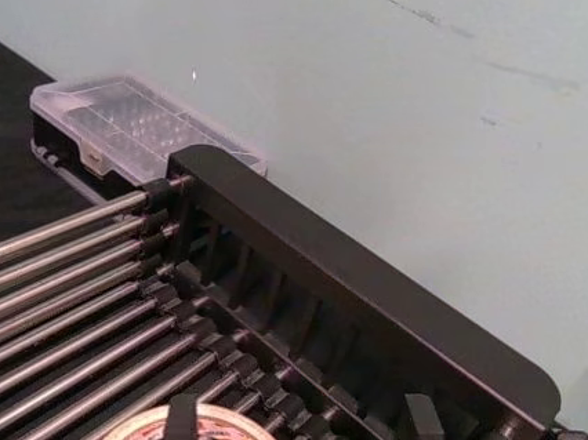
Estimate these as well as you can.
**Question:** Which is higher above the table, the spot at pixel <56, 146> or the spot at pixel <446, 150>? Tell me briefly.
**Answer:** It's the spot at pixel <446, 150>.

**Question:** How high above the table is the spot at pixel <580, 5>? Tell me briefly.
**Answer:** Its height is 8.0 inches.

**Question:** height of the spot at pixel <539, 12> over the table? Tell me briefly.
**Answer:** Its height is 7.7 inches.

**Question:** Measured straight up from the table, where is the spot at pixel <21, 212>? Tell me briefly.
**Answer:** It's 0.0 inches up.

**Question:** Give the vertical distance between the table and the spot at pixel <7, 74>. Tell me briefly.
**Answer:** It's 0.0 inches up.

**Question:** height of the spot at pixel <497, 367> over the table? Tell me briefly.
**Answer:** Its height is 3.4 inches.

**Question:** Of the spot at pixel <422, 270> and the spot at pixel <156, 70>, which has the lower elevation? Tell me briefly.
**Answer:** It's the spot at pixel <422, 270>.

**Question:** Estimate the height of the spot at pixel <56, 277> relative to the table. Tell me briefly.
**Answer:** It's 1.8 inches up.

